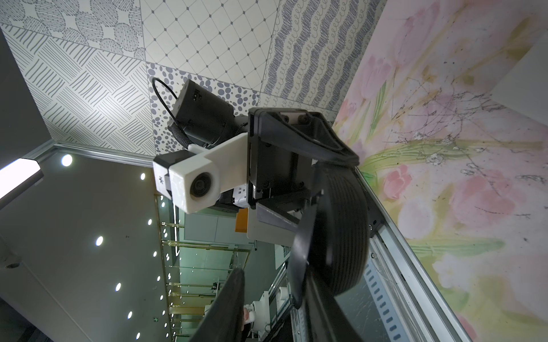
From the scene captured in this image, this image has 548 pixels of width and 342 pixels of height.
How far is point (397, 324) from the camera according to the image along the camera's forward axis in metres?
0.322

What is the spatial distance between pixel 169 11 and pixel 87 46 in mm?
249

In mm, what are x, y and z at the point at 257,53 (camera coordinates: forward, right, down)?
(558, -39, -309)

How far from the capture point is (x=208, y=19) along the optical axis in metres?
0.503

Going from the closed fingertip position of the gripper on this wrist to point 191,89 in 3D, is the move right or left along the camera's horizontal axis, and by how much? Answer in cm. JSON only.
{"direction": "left", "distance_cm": 8.7}

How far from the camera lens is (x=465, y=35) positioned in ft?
0.948

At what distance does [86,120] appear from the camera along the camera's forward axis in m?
0.636

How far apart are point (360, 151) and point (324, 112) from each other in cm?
24.7

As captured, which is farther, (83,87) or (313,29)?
(83,87)

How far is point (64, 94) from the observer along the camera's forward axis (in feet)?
1.912

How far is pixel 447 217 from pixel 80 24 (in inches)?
34.47

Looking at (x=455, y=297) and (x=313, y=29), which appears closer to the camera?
(x=455, y=297)

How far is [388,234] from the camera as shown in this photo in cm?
37.1

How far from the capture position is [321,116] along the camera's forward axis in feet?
0.585

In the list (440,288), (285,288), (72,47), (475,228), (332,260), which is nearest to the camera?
(332,260)

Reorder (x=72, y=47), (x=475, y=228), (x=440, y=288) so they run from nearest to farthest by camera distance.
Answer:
1. (x=475, y=228)
2. (x=440, y=288)
3. (x=72, y=47)

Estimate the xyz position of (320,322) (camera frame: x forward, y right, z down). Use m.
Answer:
(0.065, 0.017, 0.049)

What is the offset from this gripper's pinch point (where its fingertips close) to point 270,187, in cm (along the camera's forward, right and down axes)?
(10.4, -0.2, -3.1)

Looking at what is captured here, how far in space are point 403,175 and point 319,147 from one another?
0.311 metres

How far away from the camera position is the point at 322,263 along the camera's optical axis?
0.300 ft

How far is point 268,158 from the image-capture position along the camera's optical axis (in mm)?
187

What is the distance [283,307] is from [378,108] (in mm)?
744

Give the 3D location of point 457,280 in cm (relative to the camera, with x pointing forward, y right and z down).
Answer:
(25.5, 24.8, 14.1)

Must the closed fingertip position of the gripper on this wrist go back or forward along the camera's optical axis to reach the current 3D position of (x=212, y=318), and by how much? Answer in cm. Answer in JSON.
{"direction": "back", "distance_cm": 3.2}

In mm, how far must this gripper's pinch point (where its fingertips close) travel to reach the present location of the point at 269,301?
1012

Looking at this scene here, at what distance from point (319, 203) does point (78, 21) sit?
73.8 cm

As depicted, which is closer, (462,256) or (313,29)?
(462,256)
